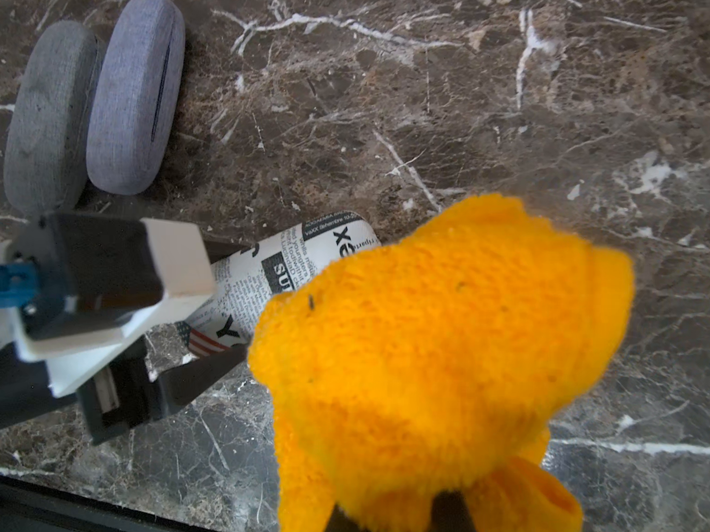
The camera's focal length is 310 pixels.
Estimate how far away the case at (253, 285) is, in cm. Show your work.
Actual size ≈ 14.9 cm
Edge pixels: (182, 338), (354, 212)
Size in pixels = √((354 - 182)² + (338 - 212)²) = 213 px
Depth = focal length × actual size / size in pixels = 310 × 14.9 / 213 = 21.7 cm
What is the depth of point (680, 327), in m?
0.191
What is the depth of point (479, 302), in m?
0.067
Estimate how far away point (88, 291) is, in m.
0.091
